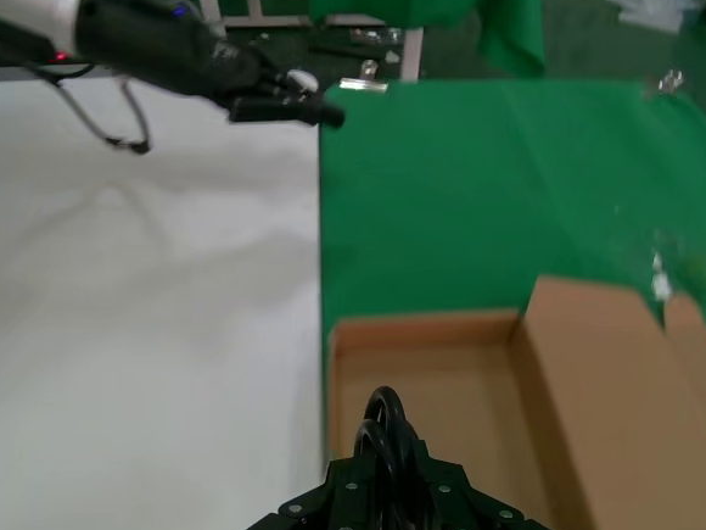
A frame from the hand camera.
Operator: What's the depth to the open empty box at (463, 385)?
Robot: 456 mm.
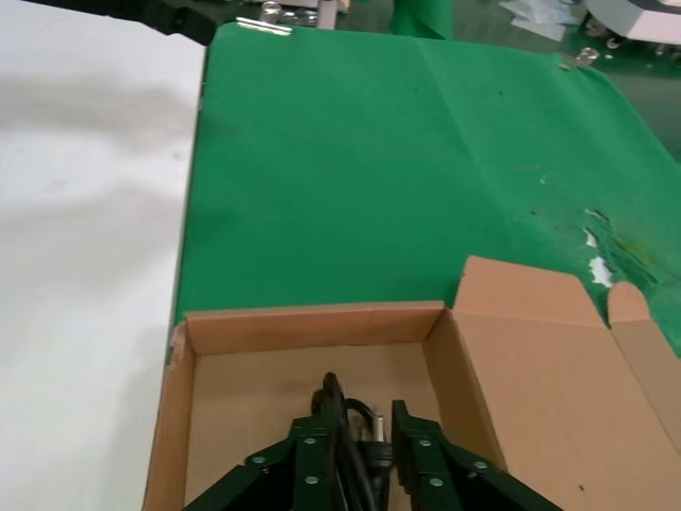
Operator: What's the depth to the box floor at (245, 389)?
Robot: 284 mm.
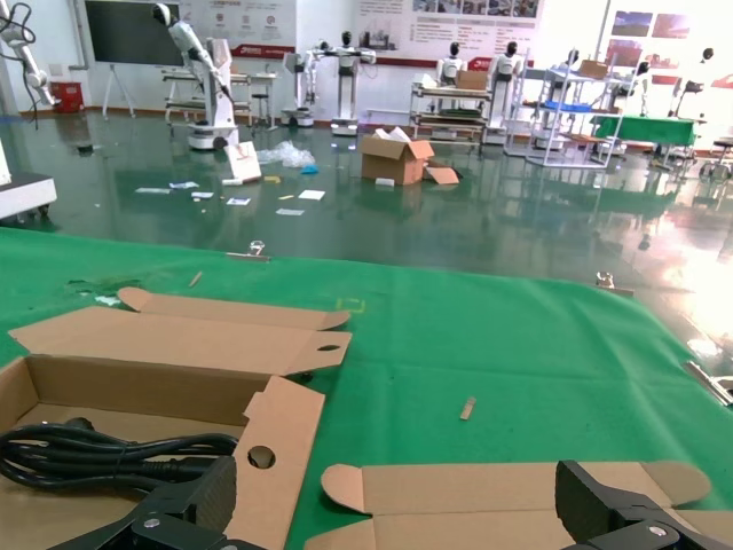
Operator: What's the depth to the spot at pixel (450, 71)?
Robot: 5078 mm.
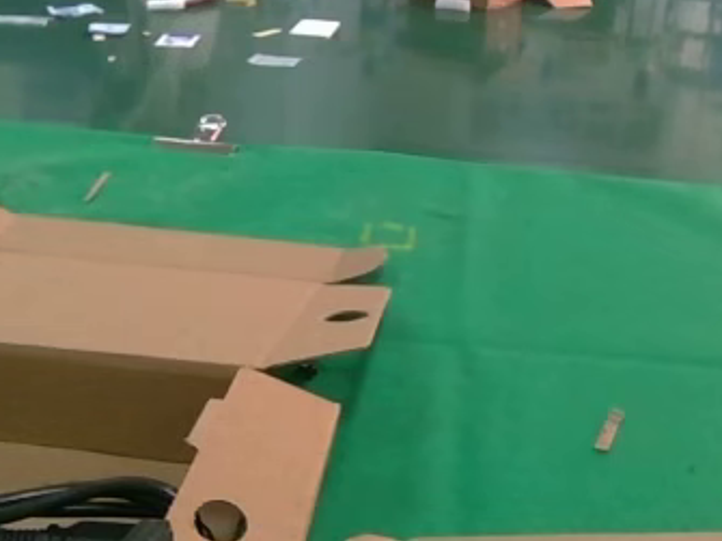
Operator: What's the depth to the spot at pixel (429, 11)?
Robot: 3879 mm.
